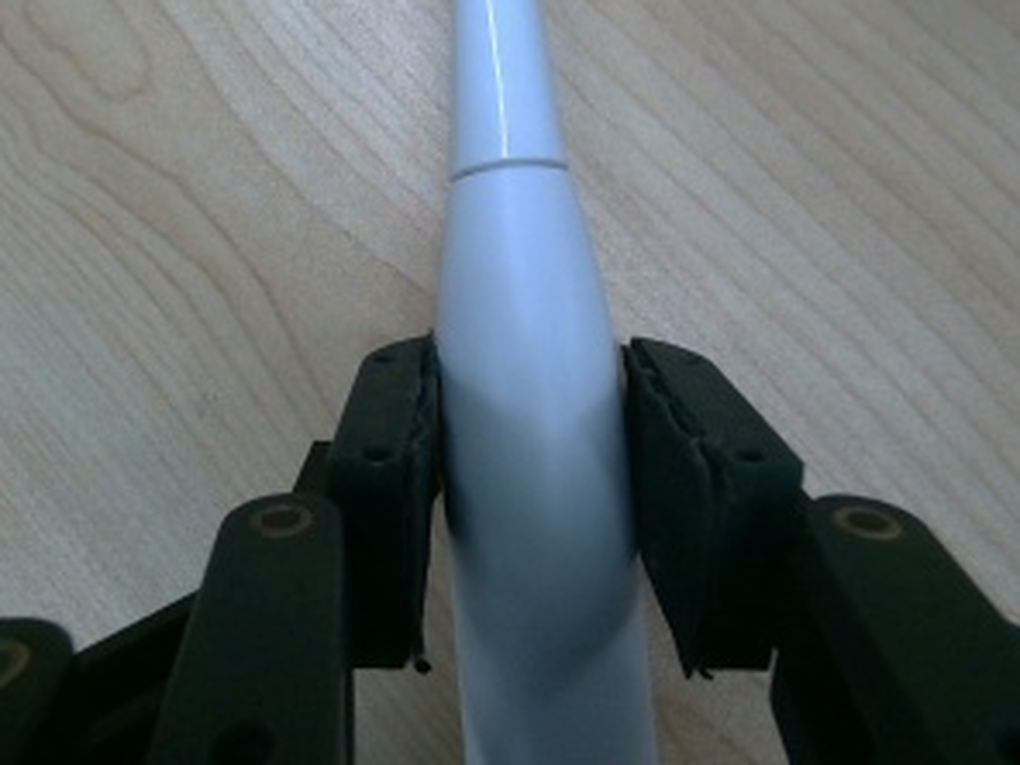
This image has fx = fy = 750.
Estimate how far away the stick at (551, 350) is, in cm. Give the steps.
Physical span ≈ 2.0 cm
Endpoints: (443, 359), (615, 346)
Span in pixels = √((615 − 443)² + (359 − 346)²) = 172 px
Depth = focal length × physical span / span in pixels = 750 × 2.0 / 172 = 8.7 cm
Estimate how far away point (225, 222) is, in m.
0.113
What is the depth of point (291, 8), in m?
0.113
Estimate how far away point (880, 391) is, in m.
0.111
